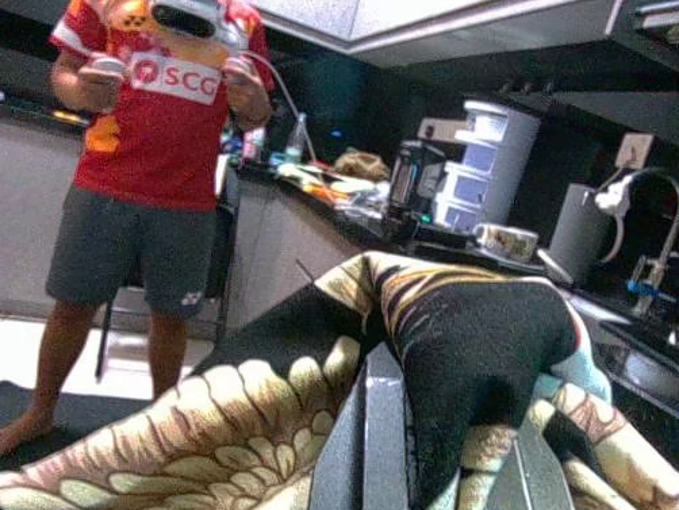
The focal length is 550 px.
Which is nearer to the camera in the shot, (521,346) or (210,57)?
(521,346)

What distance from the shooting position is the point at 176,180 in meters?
1.225

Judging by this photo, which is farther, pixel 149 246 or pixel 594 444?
pixel 149 246

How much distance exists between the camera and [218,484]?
114 mm

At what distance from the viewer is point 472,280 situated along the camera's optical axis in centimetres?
9.0

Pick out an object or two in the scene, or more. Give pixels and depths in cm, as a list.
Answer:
- person (149, 184): 120.2 cm

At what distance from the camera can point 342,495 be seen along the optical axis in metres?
0.065

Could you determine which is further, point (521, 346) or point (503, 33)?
point (503, 33)

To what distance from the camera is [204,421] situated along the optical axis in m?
0.114

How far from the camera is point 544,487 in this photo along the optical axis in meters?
0.066

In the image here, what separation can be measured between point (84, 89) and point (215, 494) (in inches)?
46.47

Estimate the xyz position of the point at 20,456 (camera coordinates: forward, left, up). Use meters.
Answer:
(1.185, 0.690, -0.437)

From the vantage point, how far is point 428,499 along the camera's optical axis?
0.066 m

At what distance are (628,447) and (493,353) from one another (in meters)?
0.043

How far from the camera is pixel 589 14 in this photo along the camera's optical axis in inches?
39.68

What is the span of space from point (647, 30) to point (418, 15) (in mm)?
797

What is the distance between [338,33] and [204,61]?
3.329 ft

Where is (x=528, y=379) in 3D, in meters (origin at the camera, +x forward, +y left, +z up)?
(0.073, -0.026, -0.017)
